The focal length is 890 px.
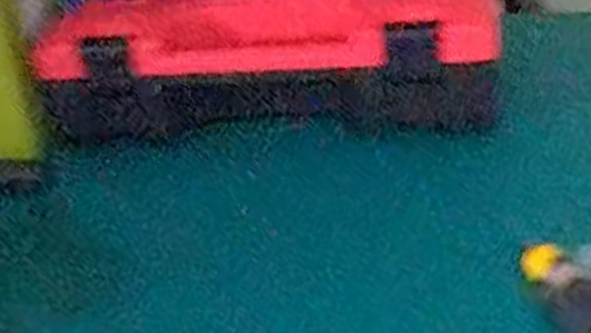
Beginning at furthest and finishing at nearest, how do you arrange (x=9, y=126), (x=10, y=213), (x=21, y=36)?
(x=9, y=126), (x=21, y=36), (x=10, y=213)

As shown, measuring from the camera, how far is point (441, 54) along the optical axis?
26.29 inches

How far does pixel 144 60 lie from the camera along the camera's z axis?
0.663 m

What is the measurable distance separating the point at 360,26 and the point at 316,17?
0.036 metres

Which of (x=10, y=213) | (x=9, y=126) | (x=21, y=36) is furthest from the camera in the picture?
(x=9, y=126)

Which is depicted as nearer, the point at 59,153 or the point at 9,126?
the point at 59,153

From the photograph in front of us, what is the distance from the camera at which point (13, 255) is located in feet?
2.197

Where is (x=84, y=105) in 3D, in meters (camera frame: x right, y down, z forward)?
(-0.155, -0.045, 0.666)

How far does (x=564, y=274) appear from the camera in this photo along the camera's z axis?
1.566ft

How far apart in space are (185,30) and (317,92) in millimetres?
111

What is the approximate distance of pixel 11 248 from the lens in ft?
2.184

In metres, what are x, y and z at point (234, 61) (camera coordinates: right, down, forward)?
(-0.047, -0.081, 0.698)

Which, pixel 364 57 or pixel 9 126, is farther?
pixel 9 126

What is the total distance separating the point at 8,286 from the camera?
68.2cm

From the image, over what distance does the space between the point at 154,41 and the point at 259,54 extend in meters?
0.084

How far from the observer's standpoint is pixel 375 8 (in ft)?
2.353

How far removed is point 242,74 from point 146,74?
7.6 centimetres

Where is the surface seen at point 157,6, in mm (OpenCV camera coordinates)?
(-107, -124, 700)

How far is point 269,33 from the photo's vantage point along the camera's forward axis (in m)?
0.708

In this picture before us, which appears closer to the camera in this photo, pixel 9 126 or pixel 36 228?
pixel 36 228

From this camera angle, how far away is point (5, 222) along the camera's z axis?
0.658m

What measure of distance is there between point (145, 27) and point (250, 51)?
0.083 meters
